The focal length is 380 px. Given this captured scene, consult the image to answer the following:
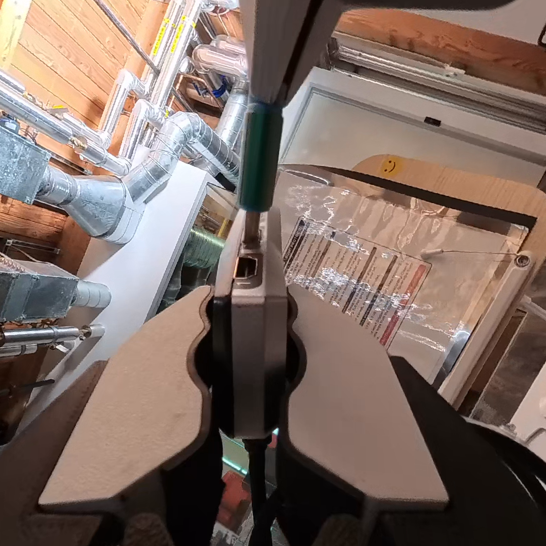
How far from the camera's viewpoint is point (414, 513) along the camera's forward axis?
59 millimetres

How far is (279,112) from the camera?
106mm

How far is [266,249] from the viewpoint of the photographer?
109 millimetres

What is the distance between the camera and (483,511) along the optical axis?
5.9 centimetres

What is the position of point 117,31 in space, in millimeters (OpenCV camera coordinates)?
(-1203, -1783, 3079)

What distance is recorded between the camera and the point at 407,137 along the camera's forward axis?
13.492 ft

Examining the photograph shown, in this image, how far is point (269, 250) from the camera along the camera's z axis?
0.362 ft

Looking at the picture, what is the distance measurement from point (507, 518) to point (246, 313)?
0.197 feet

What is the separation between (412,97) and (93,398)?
4.53 m

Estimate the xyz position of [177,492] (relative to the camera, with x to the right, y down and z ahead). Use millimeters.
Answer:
(-18, 40, 64)

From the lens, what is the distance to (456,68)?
277.1 centimetres

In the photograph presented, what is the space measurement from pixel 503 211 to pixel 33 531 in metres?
0.45

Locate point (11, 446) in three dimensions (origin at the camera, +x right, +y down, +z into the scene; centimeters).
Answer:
(-5.0, 3.3, 6.6)

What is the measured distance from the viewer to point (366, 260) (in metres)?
0.47

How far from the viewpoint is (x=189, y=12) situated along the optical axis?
285.9cm
